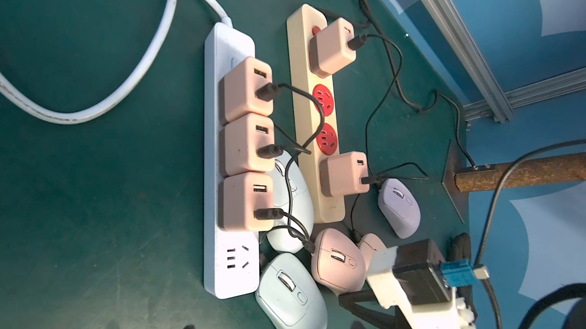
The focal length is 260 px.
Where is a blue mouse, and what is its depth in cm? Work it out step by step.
Pixel: (290, 302)
Endpoints: (269, 318), (317, 288)
Apparent size = √((317 - 269)² + (318 - 288)²) = 57 px
Real size ≈ 5.7 cm
Depth = focal length · real size / apparent size = 260 · 5.7 / 57 = 26.0 cm
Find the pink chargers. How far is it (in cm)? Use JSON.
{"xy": [246, 201], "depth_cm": 18.0}
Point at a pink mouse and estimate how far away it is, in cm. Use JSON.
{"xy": [338, 262], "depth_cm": 28.2}
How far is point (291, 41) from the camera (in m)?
0.317
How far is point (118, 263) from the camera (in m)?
0.190
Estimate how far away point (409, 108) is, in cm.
51.4
